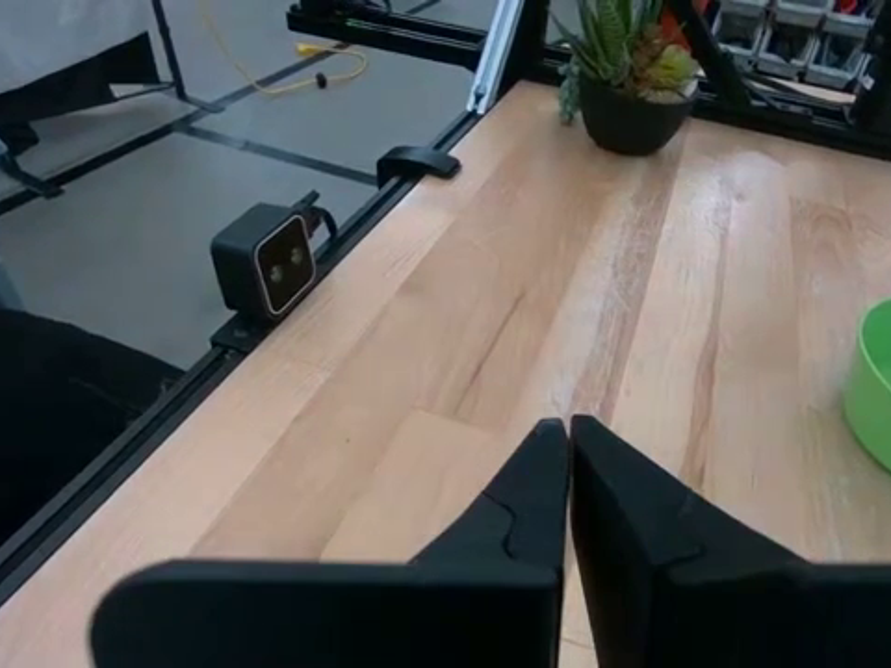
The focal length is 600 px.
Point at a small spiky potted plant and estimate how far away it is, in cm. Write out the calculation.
Position in the image: (630, 84)
Opposite edges: (565, 77), (695, 77)
Size in pixels = 695 - 565 = 130 px
Actual size ≈ 10.4 cm
Depth = focal length * actual size / size in pixels = 600 * 10.4 / 130 = 48.0 cm
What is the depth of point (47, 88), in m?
1.84
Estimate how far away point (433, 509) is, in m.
0.25
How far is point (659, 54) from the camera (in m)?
0.45
